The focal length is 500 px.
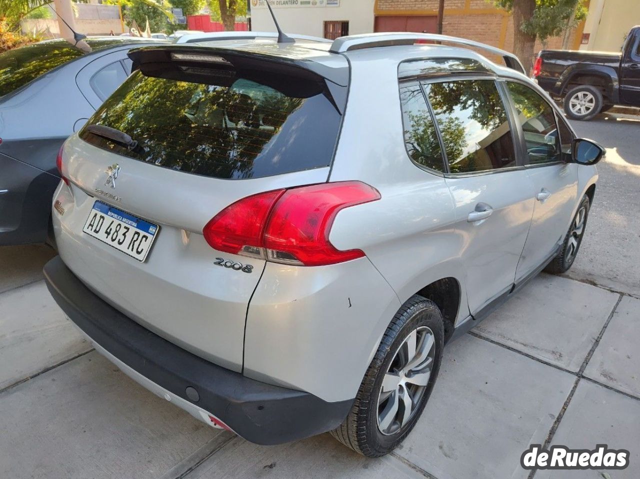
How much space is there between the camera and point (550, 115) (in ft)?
11.1

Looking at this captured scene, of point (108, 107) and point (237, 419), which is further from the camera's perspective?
point (108, 107)

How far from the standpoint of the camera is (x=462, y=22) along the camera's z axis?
21656mm

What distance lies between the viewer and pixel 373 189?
1817 millimetres

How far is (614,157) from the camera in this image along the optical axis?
8.29 m

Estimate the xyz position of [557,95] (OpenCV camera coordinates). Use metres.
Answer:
(5.58, -3.38, 11.75)

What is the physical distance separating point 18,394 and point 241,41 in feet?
7.02

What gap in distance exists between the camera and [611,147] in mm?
9070

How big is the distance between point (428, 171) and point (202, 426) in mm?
1626

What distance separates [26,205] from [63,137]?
0.52 meters

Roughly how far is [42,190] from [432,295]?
2639 mm

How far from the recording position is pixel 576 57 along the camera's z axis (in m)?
11.3

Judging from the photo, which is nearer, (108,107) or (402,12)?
(108,107)

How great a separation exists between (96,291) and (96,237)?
10.5 inches

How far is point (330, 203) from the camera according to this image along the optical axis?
65.8 inches

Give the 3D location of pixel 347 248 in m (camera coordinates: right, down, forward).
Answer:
(0.09, 0.03, 1.69)

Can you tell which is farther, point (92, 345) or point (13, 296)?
point (13, 296)

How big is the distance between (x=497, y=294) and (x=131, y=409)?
2116 millimetres

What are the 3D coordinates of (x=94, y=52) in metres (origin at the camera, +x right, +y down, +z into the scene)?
(-1.72, -1.43, 3.82)

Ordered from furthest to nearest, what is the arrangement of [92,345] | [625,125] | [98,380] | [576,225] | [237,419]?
[625,125], [576,225], [98,380], [92,345], [237,419]

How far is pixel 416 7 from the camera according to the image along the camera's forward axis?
22.4 metres

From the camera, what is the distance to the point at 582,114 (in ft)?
38.0

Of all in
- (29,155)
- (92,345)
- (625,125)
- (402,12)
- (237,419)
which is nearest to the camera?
(237,419)
